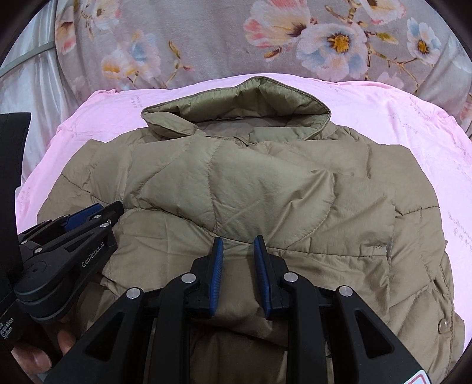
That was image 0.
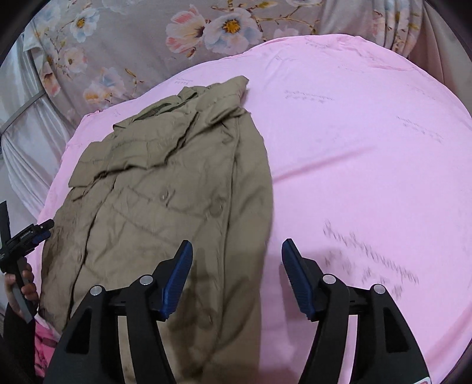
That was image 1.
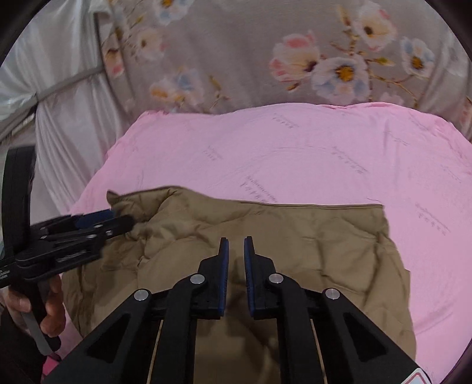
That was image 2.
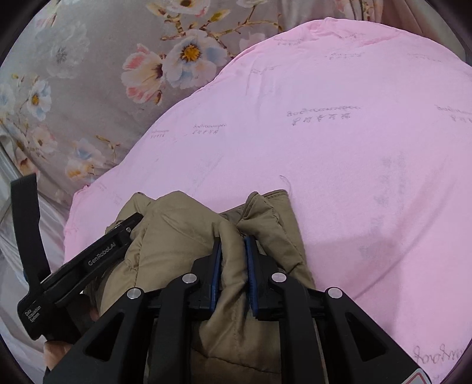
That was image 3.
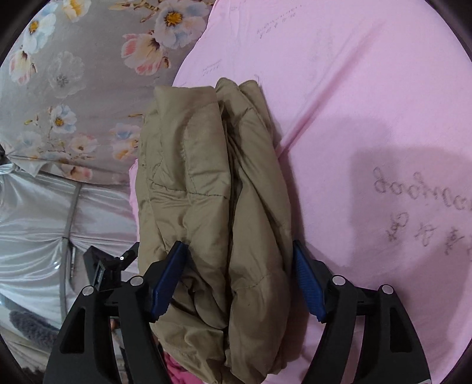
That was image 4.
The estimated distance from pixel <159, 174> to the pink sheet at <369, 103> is 6.2 inches.
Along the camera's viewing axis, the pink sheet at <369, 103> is 3.0 inches out.
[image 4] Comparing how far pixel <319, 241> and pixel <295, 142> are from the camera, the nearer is pixel <319, 241>.
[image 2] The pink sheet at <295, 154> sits 15.2 inches from the camera.
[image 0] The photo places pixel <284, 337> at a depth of 2.8 inches.
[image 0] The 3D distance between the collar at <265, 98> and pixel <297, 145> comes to 4.1 inches.
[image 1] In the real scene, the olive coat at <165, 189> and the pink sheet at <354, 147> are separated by 8.7 inches, point to point.
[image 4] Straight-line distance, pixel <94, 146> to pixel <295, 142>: 38.9 inches.
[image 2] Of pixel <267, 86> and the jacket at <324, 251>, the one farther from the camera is pixel <267, 86>.
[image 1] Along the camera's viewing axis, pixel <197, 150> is 8.7 inches out.
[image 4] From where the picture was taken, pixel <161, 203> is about 5.2 inches away.
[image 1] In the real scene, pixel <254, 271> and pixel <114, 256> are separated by 5.9 inches, point to point.
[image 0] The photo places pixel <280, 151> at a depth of 5.9 inches.
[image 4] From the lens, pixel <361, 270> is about 3.0 inches away.
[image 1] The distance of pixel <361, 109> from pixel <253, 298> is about 11.5 inches.
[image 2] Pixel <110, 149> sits 23.6 inches from the camera.
